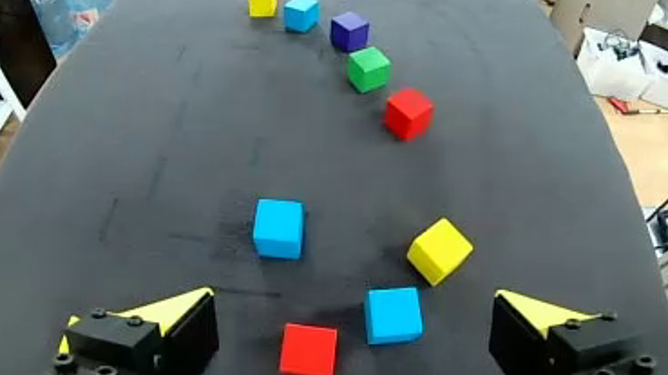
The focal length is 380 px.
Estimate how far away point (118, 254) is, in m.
0.25
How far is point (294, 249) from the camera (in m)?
0.25
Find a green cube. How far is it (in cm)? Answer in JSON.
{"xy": [368, 67], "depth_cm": 35.6}
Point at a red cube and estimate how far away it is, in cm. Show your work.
Pixel: (410, 111)
Opposite edges: (391, 130), (426, 96)
Size in pixels = sqrt((426 - 391)^2 + (130 - 96)^2) = 49 px
Physical size: about 4.3 cm
Distance = focal length * physical size / size in pixels = 380 * 4.3 / 49 = 33.3 cm
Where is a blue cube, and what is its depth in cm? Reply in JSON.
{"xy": [393, 307], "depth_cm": 21.9}
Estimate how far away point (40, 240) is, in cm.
24.3
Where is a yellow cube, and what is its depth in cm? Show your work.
Pixel: (437, 252)
Opposite edges: (419, 269), (459, 232)
Size in pixels = sqrt((459 - 419)^2 + (269 - 232)^2) = 54 px
Physical size: about 3.7 cm
Distance = focal length * physical size / size in pixels = 380 * 3.7 / 54 = 26.0 cm
